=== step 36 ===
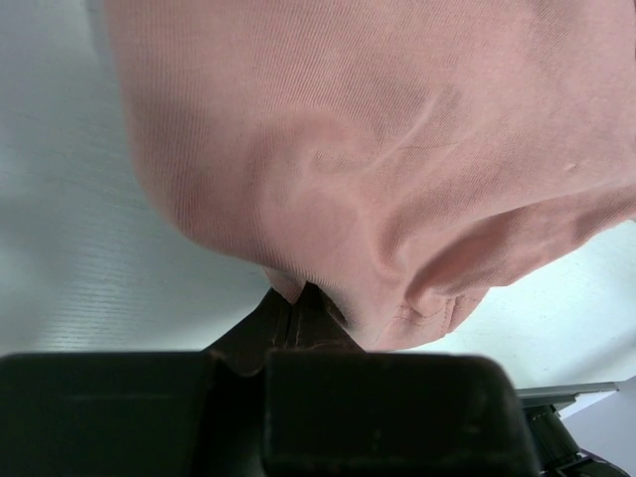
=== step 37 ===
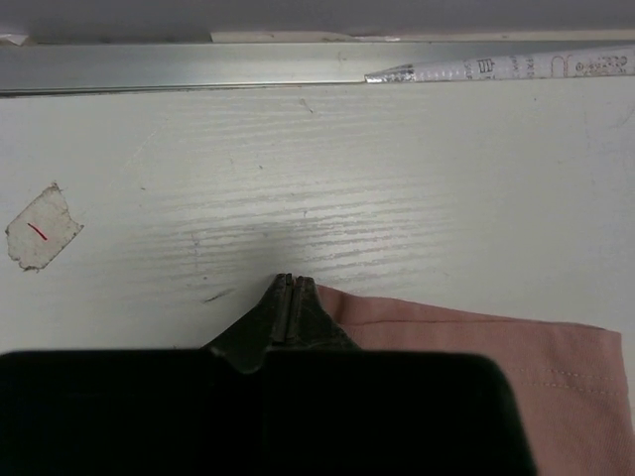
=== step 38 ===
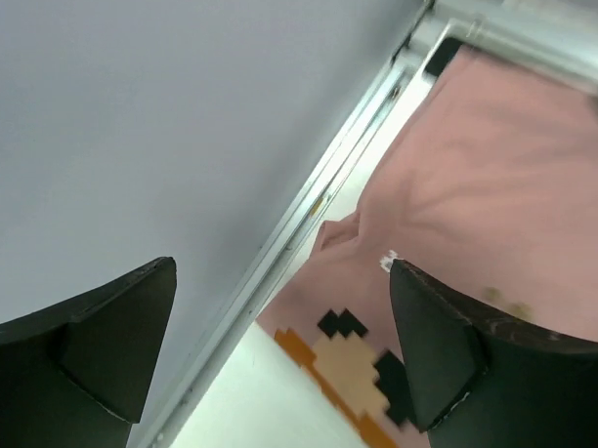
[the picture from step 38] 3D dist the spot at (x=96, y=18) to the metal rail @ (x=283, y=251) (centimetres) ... 20
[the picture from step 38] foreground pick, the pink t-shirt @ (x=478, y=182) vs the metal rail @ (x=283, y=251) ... pink t-shirt
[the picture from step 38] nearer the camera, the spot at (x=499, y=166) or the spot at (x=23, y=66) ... spot at (x=23, y=66)
